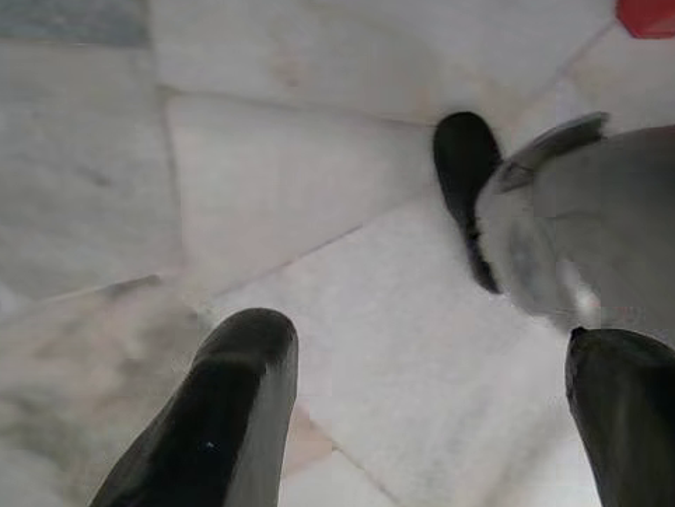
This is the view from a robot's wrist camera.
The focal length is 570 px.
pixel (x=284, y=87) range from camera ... 60.6 centimetres
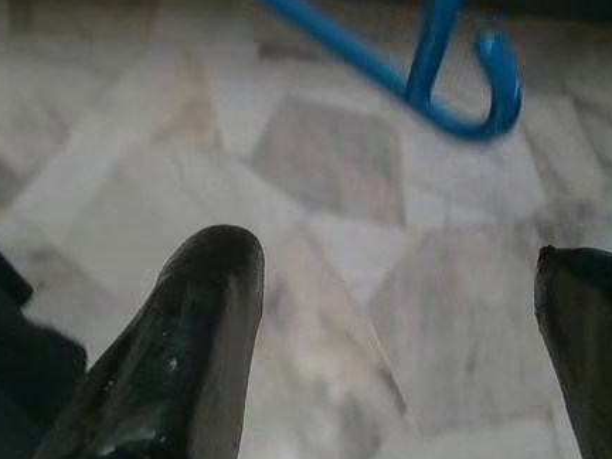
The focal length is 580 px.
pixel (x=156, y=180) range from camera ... 97.0 centimetres
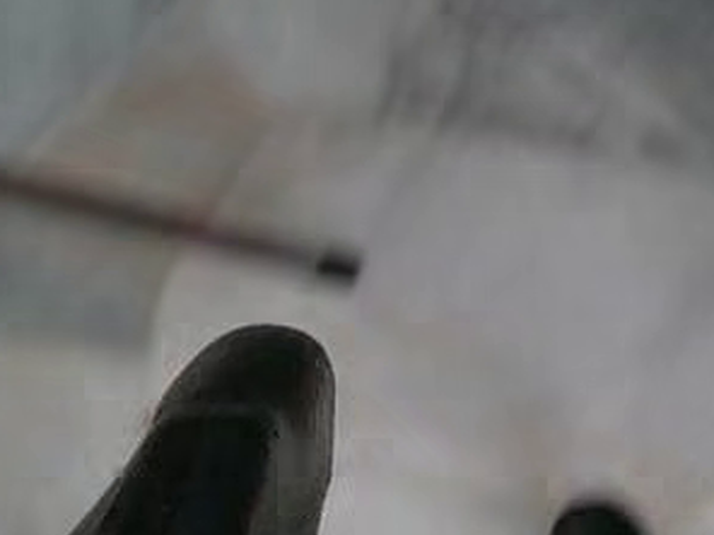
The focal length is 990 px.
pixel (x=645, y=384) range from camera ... 65.2 centimetres
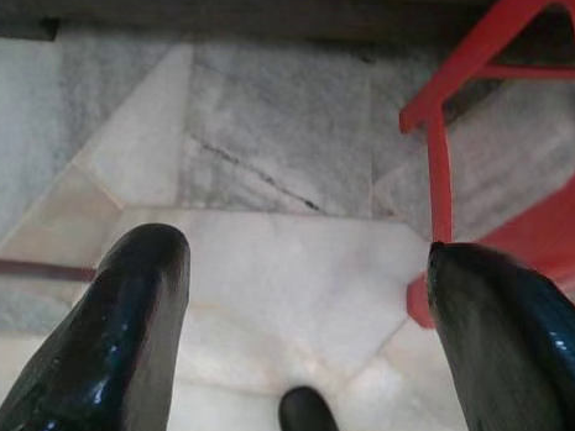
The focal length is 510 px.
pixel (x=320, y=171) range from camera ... 76.2 centimetres
